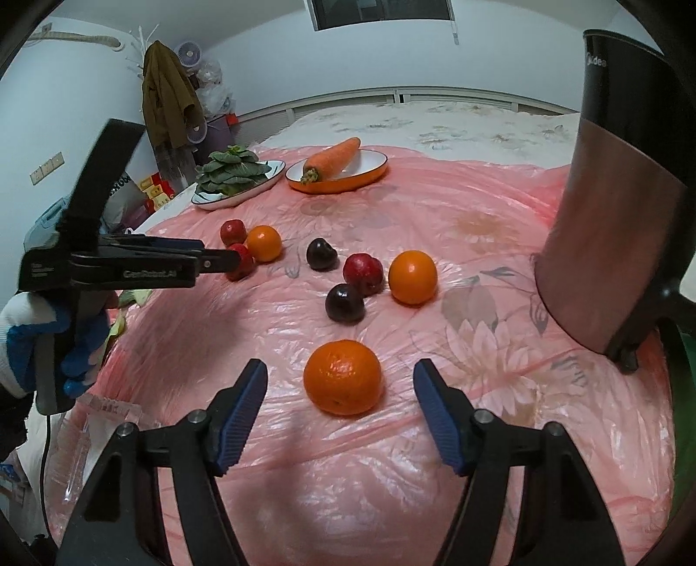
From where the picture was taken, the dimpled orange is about 5 in away.
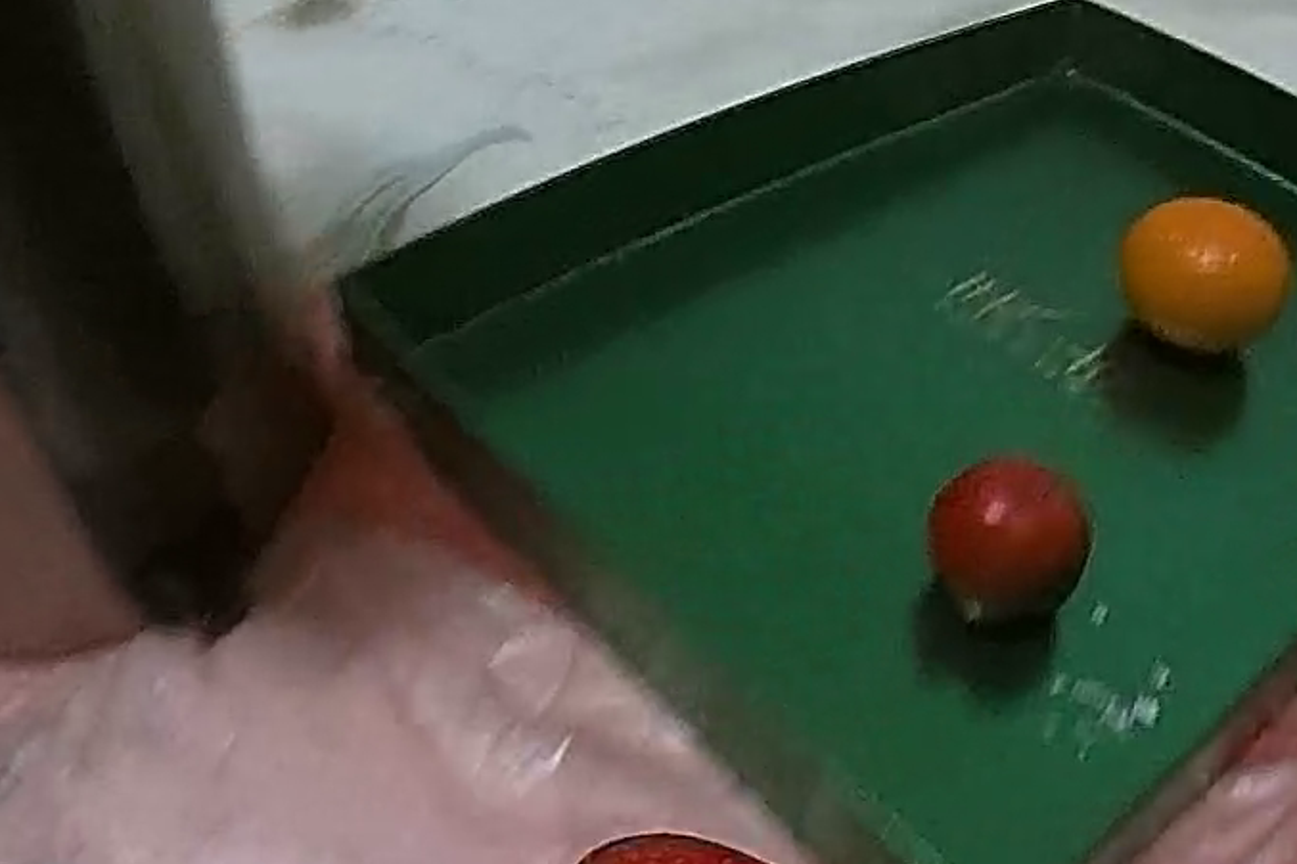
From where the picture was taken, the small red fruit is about 8 in away.
